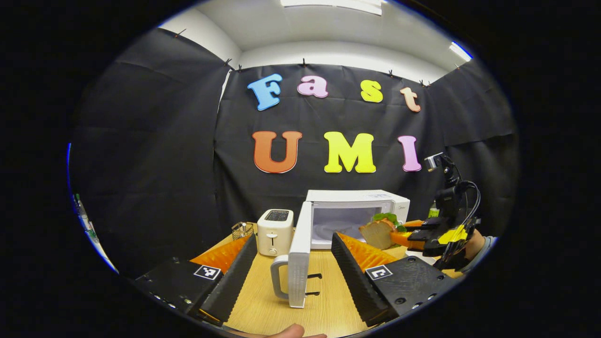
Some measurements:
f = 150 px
Verify: pixel (339, 279) has smaller depth from the camera than pixel (240, 160). yes
Verify: pixel (371, 126) has smaller depth from the camera than pixel (187, 174). no
Verify: pixel (194, 159) has smaller depth from the camera than pixel (269, 139). yes
Give me the depth of pixel (384, 178). ~33.7 in
What is the true 3D distance from pixel (269, 139) to pixel (384, 178)? ~30.8 in
Distance between pixel (194, 159) and pixel (240, 160) please ~11.5 in
